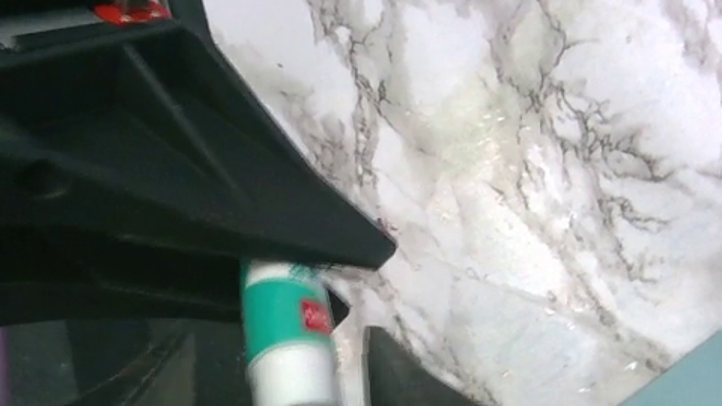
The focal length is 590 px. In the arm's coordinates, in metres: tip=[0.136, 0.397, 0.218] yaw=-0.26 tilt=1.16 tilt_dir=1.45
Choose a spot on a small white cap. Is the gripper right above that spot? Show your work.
Small white cap: pixel (297, 399)
Spot straight below the gripper: (280, 341)
Offset right in the picture ≈ 0.015 m
Offset up in the picture ≈ -0.016 m
Picture right, in the arm's axes = (cos(yaw), sin(yaw)) = (cos(-0.26), sin(-0.26)) = (0.966, -0.257)
Picture up, in the arm's axes = (-sin(yaw), cos(yaw)) = (0.257, 0.966)
Move = offset right × picture right + offset up × picture up = 0.015 × (0.966, -0.257) + (-0.016) × (0.257, 0.966) = (0.010, -0.019) m
Goal = tip + move = (0.136, 0.397) + (0.010, -0.019) = (0.146, 0.378) m
Distance to move = √(0.010² + (-0.019)²) = 0.021 m
Lined up (within 0.02 m)? 0.021 ≥ 0.02, so no
